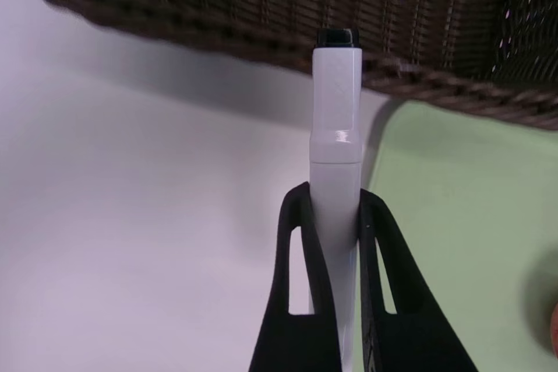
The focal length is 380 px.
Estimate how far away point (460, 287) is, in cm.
27.0
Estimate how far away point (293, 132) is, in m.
0.27
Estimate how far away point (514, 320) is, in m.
0.27
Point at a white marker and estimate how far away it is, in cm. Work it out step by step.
Position in the image: (334, 174)
Edges: (312, 202), (359, 203)
Apparent span = √((359 - 312)² + (203 - 202)²) = 47 px
Physical span ≈ 1.5 cm
Depth = focal length · physical span / apparent span = 380 · 1.5 / 47 = 12.1 cm
